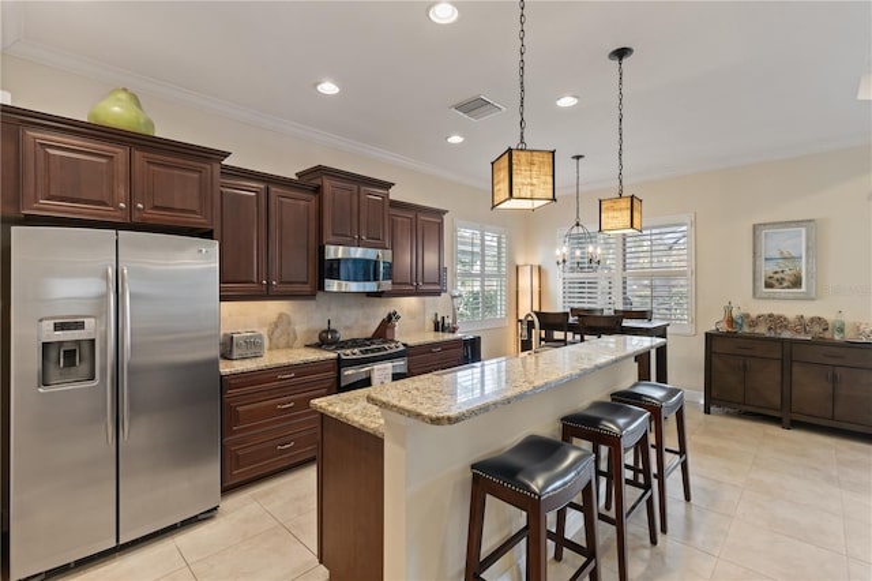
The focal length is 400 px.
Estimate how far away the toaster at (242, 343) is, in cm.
326.2
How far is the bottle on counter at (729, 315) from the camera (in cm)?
476.8
